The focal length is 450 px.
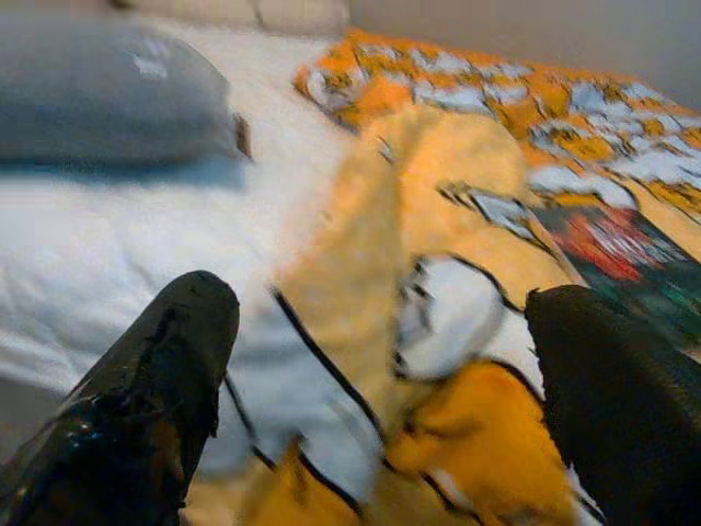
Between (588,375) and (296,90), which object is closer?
(588,375)

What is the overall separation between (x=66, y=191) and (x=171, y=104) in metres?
0.139

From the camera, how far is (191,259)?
1.264ft

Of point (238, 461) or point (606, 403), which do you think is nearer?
point (606, 403)

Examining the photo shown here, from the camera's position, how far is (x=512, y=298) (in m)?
0.333

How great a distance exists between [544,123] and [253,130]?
493 mm

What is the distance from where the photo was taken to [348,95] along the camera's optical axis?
66.5 centimetres

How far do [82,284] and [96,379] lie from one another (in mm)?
364

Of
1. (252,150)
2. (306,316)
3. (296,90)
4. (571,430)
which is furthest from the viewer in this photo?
(296,90)

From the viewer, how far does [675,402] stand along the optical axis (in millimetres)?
61

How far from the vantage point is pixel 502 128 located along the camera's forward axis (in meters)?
0.532

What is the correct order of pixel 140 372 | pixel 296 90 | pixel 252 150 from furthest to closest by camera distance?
pixel 296 90 → pixel 252 150 → pixel 140 372

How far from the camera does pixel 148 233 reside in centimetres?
40.5

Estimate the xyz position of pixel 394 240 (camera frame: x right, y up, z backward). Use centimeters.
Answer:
(3.6, 1.6, -34.6)

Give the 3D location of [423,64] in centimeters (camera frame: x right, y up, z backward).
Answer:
(17.5, 46.1, -103.6)

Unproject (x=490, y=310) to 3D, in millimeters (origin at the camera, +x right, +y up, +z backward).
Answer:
(105, -37, -328)

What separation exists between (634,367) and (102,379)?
78 mm

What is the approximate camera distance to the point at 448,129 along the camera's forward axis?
1.645 ft

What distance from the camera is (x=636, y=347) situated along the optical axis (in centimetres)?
7.0

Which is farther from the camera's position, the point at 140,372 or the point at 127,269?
the point at 127,269

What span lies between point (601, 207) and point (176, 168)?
0.465 metres

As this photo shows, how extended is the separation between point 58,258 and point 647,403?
434 millimetres

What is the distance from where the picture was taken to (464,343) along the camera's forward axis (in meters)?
0.318
